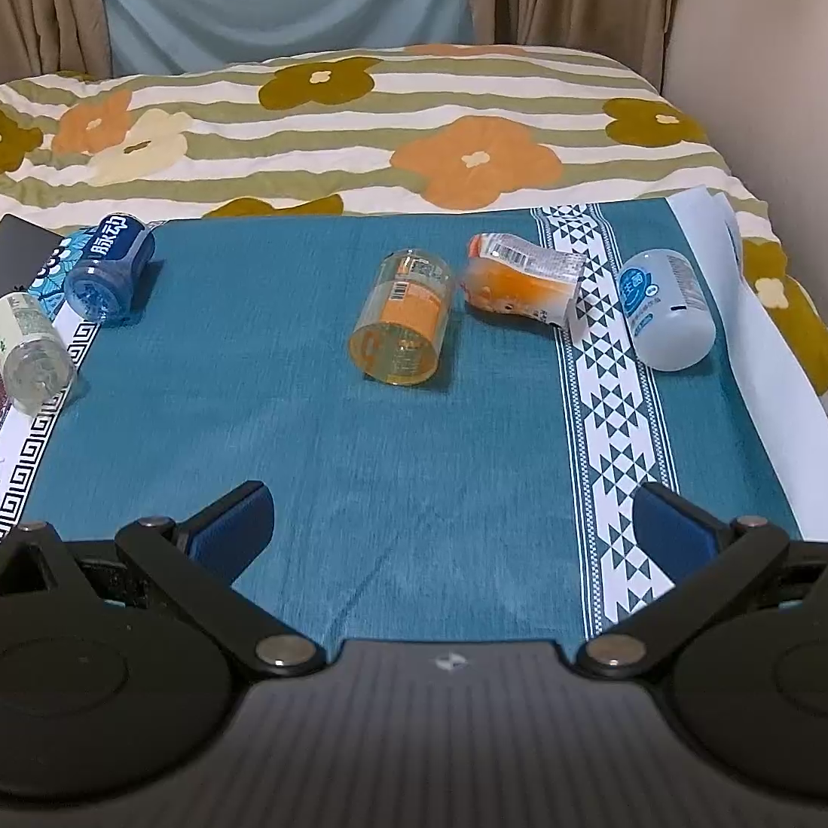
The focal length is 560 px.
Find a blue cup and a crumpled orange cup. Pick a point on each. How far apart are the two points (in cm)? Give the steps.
Blue cup: at (110, 267), depth ≈ 40.5 cm
Crumpled orange cup: at (520, 283), depth ≈ 39.2 cm
Difference across the image ≈ 33.3 cm
Depth difference = 40.5 - 39.2 = 1.3 cm
Distance = √(difference across the image² + depth difference²) = √(33.3² + 1.3²) = 33.3 cm
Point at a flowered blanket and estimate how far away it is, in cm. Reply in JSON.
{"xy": [328, 124], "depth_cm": 100.6}
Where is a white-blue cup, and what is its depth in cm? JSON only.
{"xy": [664, 310], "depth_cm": 36.0}
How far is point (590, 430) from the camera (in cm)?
36.5
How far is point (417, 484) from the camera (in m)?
0.34
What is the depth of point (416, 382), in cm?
38.8
